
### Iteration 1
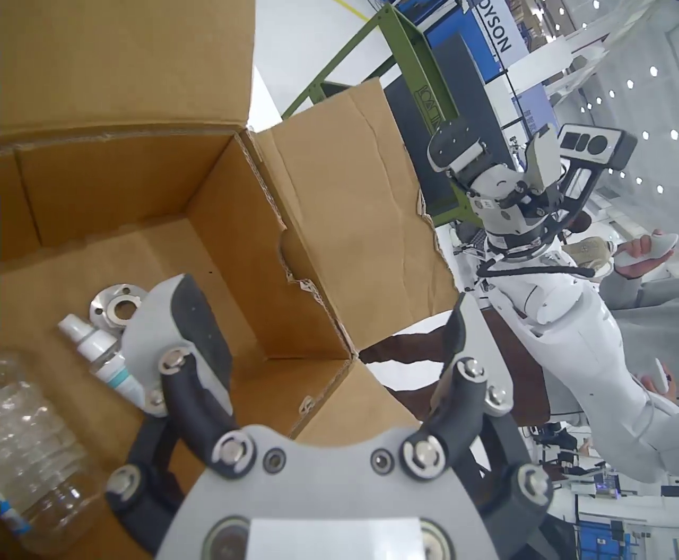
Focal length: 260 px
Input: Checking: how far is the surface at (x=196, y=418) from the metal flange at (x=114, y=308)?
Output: 9.4 inches
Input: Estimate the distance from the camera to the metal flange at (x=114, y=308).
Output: 9.2 inches
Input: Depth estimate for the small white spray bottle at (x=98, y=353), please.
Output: 8.2 inches

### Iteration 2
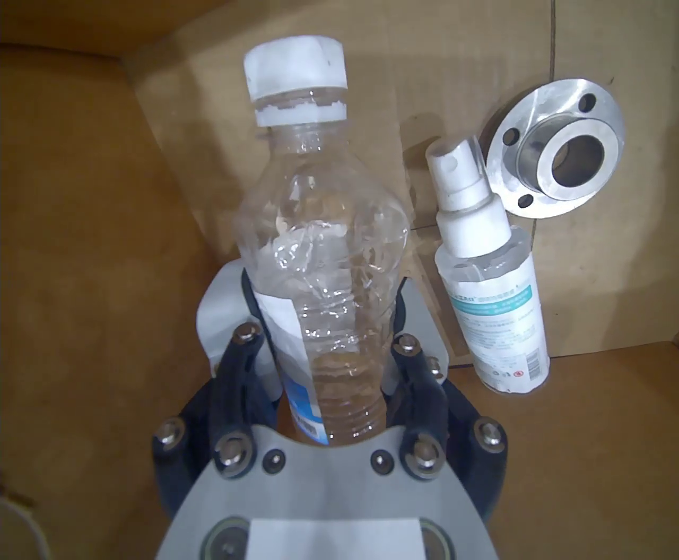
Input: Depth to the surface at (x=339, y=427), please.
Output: 4.7 inches
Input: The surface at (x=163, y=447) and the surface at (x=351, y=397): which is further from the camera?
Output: The surface at (x=351, y=397)
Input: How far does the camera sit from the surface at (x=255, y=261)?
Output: 3.3 inches

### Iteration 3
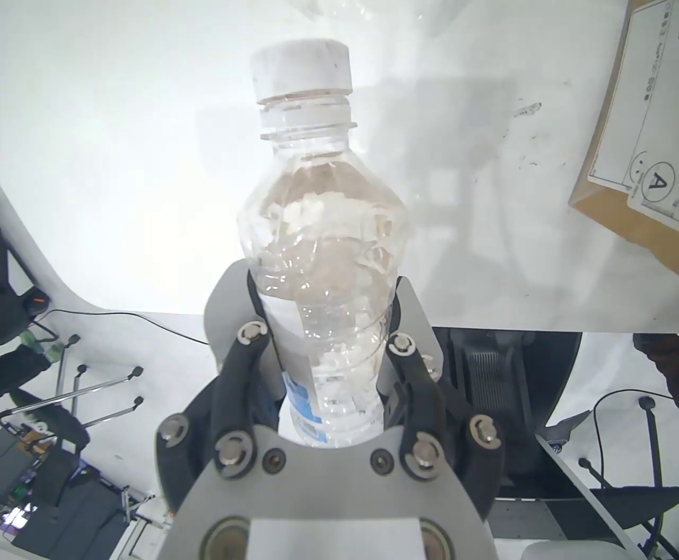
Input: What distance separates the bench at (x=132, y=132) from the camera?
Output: 6.5 inches
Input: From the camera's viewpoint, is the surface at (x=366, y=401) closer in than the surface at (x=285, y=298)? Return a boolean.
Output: False
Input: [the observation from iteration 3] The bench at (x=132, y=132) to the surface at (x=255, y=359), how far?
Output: 7.5 inches

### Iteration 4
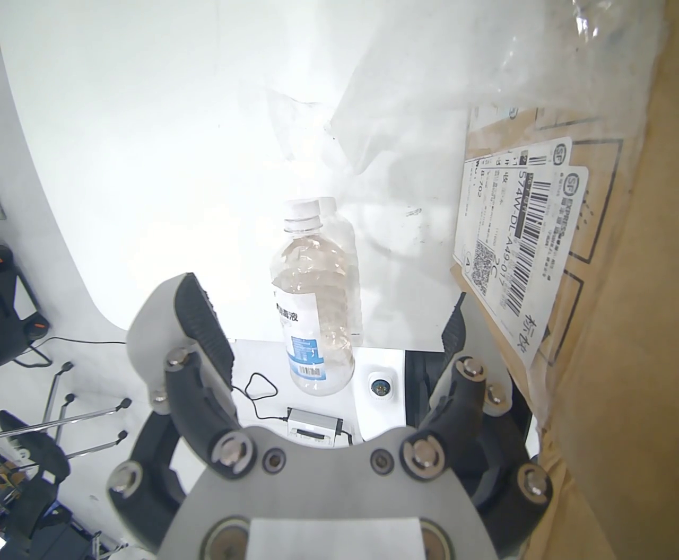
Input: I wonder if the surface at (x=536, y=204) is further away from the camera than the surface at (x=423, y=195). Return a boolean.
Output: False
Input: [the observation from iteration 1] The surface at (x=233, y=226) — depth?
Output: 11.2 inches
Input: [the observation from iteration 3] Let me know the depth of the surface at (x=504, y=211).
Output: 5.9 inches
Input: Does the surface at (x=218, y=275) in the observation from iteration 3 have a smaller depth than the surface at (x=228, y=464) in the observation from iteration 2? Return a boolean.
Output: False
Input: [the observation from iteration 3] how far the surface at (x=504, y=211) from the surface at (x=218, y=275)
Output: 8.6 inches
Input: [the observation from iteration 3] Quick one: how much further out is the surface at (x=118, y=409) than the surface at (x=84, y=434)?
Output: 23.6 inches
